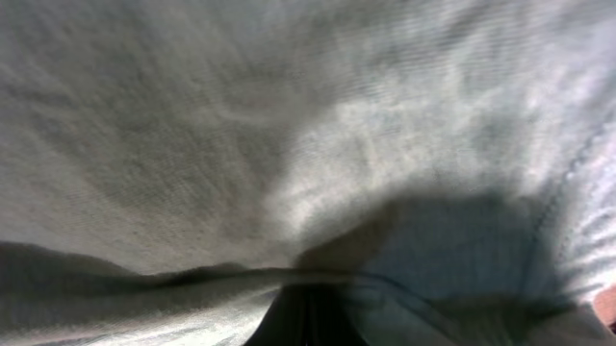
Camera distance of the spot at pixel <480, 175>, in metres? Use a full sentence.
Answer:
The camera is separated from the spot at pixel <480, 175> by 0.075 metres.
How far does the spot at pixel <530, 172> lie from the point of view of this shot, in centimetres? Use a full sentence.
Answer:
The camera sees the spot at pixel <530, 172> at a depth of 7.6 centimetres.
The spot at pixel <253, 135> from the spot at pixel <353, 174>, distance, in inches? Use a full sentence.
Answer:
Taking depth into account, the spot at pixel <253, 135> and the spot at pixel <353, 174> are 1.0 inches apart.
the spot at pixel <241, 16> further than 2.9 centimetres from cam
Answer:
Yes.
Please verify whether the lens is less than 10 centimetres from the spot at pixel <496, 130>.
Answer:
Yes.
